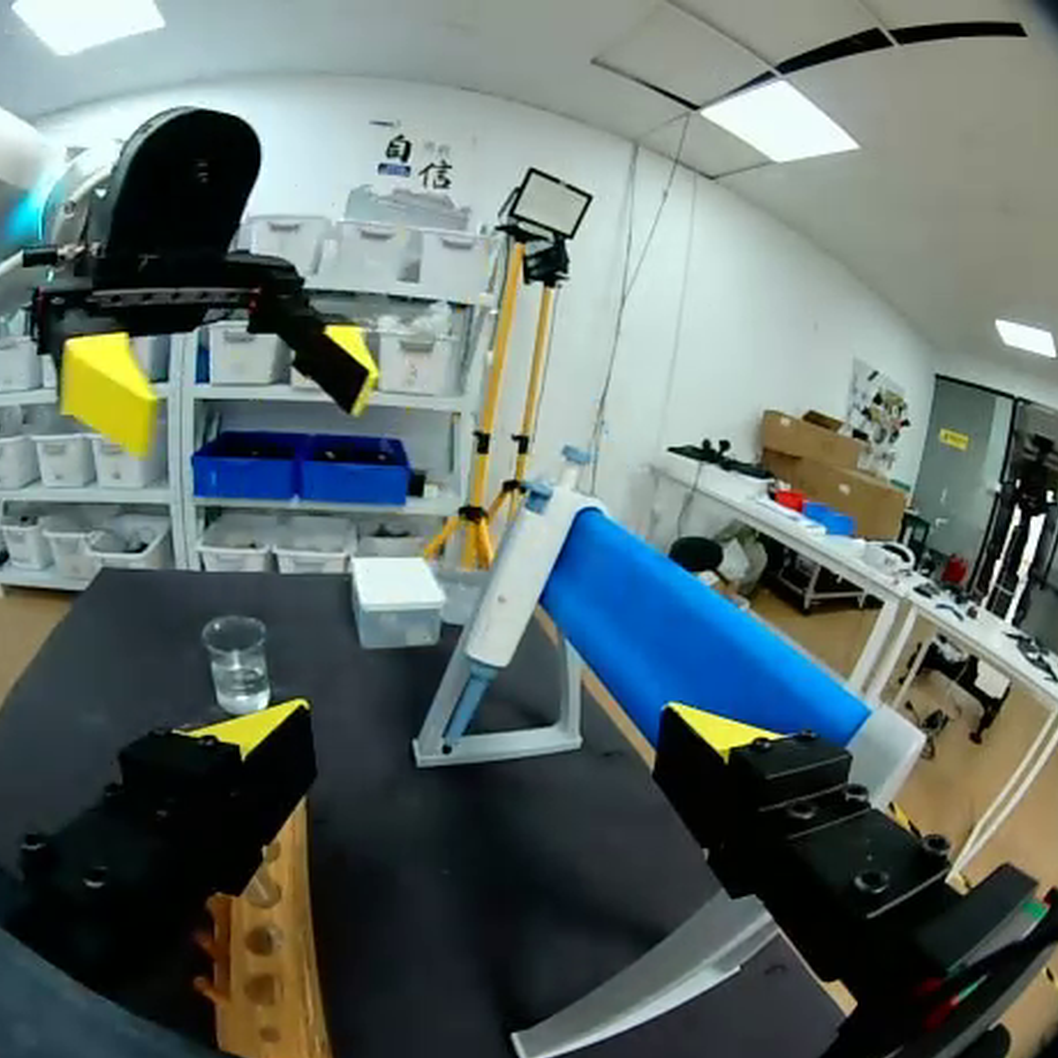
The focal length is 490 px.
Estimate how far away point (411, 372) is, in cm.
168.4
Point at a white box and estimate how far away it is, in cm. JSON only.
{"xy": [395, 588], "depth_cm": 59.5}
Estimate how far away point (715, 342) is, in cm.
264.4
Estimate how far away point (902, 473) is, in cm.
370.1
